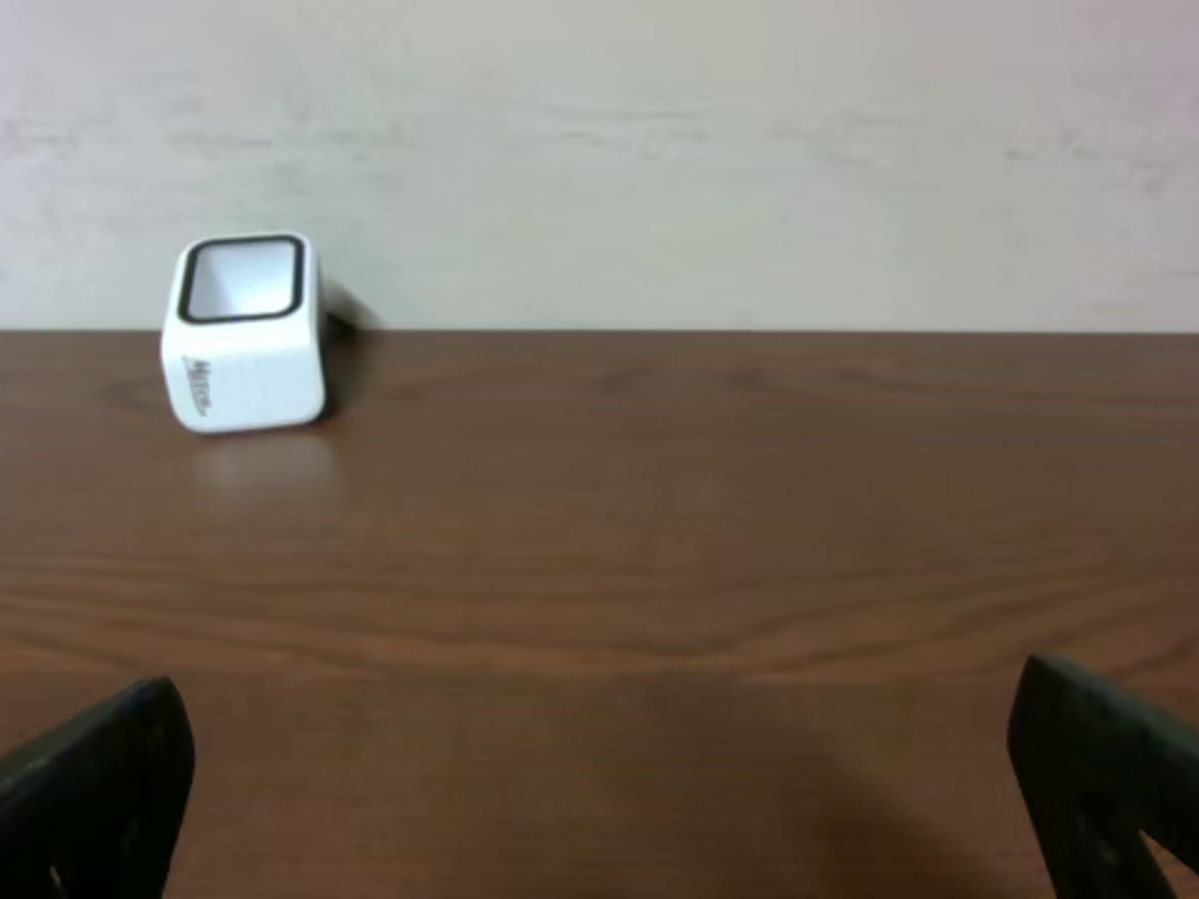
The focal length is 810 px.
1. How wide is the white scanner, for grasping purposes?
around 87 millimeters
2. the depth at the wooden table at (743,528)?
around 397 millimeters
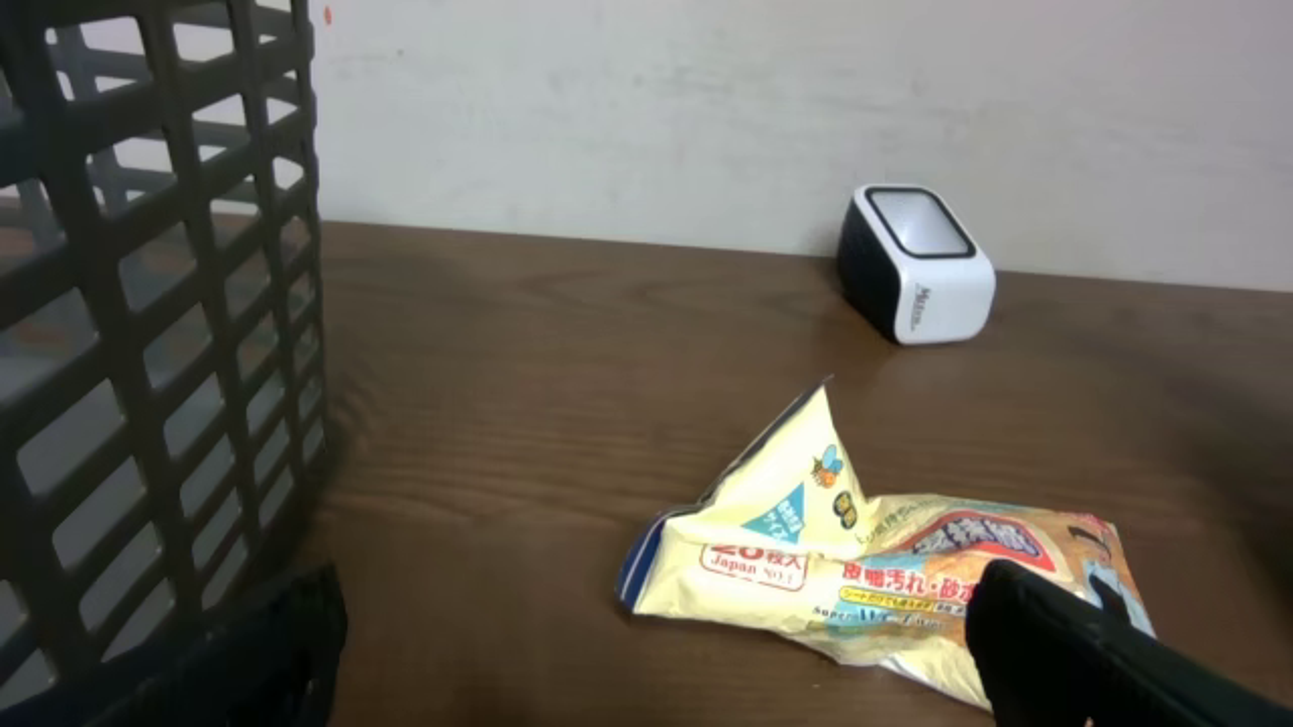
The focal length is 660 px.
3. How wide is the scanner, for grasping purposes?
around 120 millimeters
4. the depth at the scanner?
around 475 millimeters
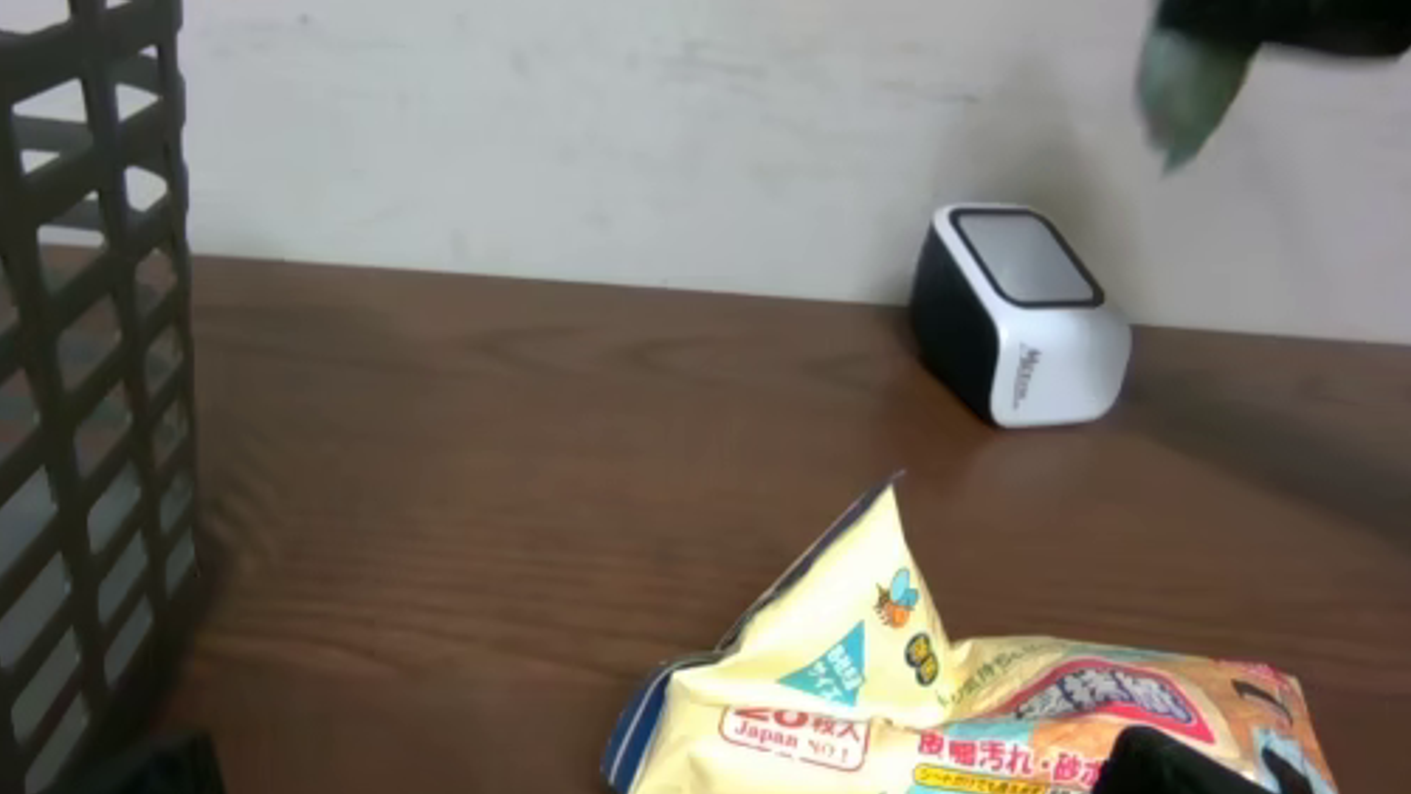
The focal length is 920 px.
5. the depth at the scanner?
around 477 millimeters
